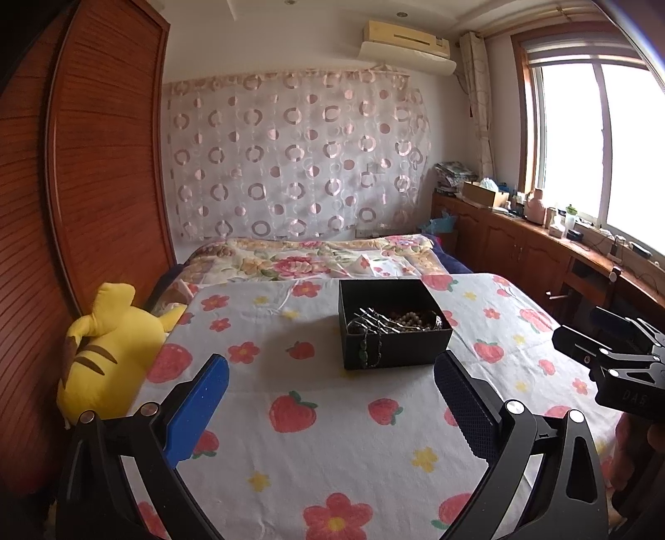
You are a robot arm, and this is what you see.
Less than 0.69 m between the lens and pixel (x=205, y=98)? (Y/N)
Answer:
N
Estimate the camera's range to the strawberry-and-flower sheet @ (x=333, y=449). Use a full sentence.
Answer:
The estimated depth of the strawberry-and-flower sheet @ (x=333, y=449) from the camera is 0.201 m.
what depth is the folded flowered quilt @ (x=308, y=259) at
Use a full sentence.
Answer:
The folded flowered quilt @ (x=308, y=259) has a depth from the camera of 1.306 m.
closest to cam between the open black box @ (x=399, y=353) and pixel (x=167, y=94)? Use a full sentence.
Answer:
Out of the open black box @ (x=399, y=353) and pixel (x=167, y=94), closest to the camera is the open black box @ (x=399, y=353).
